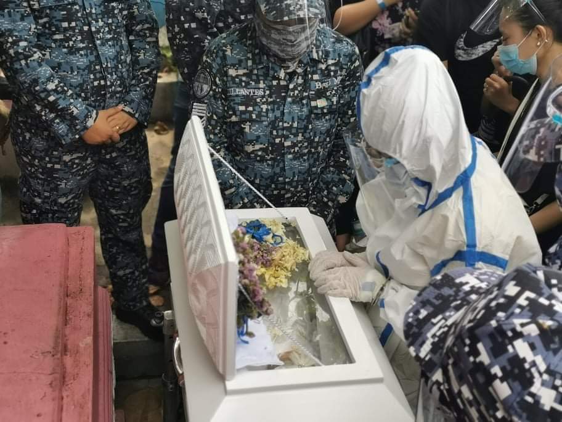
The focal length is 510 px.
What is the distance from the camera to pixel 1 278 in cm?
124

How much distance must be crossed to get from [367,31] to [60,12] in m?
1.32

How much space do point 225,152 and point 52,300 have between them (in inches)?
27.6

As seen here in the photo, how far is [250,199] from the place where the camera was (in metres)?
1.70

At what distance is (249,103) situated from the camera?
62.2 inches

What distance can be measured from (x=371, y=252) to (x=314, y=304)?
201 mm

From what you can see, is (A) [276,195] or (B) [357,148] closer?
(B) [357,148]

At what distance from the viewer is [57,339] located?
1.11m

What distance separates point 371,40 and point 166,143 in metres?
1.97

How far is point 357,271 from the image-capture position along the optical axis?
1259 mm

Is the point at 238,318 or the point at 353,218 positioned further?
the point at 353,218

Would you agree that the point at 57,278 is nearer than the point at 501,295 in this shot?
No

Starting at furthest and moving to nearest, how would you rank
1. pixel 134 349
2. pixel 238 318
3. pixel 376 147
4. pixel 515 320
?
pixel 134 349
pixel 376 147
pixel 238 318
pixel 515 320

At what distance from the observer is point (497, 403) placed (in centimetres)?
64

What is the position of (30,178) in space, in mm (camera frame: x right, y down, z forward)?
(-868, -112, 1774)

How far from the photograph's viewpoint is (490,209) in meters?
1.07

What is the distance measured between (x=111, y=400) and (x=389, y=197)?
850 millimetres

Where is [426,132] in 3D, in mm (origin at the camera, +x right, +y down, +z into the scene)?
(298, -160, 1050)

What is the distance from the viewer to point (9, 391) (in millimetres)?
989

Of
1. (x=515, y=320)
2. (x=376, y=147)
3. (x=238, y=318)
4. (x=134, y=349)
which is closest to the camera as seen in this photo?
(x=515, y=320)

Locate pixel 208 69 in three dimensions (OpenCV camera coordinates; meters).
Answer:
(-0.22, -0.43, 1.57)

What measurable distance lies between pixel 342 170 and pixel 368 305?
2.05 ft

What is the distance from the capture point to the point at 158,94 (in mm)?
3992
